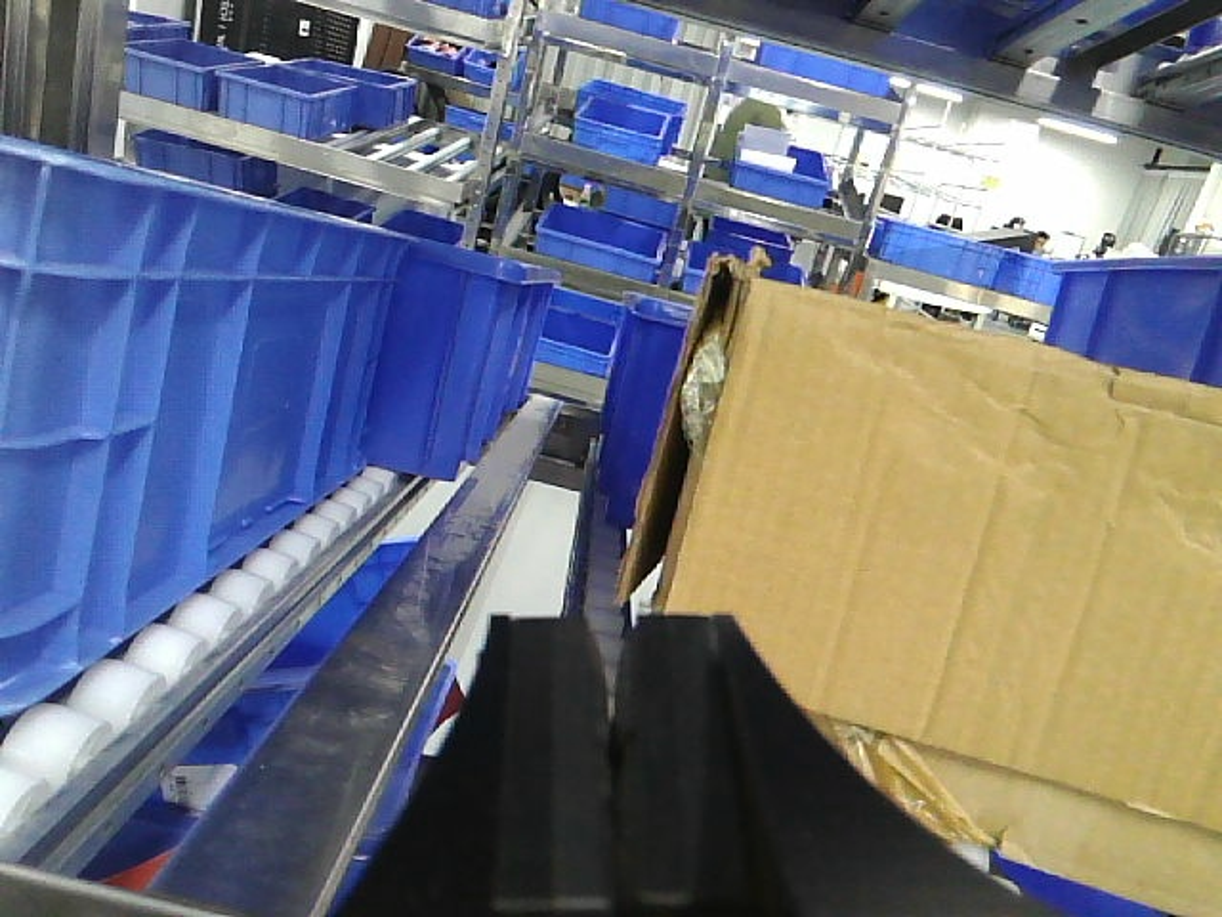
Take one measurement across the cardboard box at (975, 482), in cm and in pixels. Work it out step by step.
Real size ≈ 15.2 cm
Endpoints: (911, 738), (1012, 338)
Apparent size = √((1012 − 911)² + (738 − 338)²) = 413 px
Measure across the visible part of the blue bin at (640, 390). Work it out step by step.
Real size ≈ 16.3 cm
Endpoints: (612, 523), (660, 301)
Apparent size = √((660 − 612)² + (523 − 301)²) = 227 px
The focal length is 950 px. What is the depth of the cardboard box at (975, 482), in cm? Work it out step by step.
Distance = focal length × real size ÷ apparent size = 950 × 15.2 ÷ 413 = 35.0 cm
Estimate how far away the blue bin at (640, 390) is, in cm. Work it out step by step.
Distance = focal length × real size ÷ apparent size = 950 × 16.3 ÷ 227 = 68.2 cm
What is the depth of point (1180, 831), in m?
0.349
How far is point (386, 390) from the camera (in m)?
0.654
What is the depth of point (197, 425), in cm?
36.5
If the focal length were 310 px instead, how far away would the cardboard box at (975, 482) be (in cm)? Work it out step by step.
Distance = focal length × real size ÷ apparent size = 310 × 15.2 ÷ 413 = 11.4 cm
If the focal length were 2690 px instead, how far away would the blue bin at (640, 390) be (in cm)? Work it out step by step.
Distance = focal length × real size ÷ apparent size = 2690 × 16.3 ÷ 227 = 193.2 cm
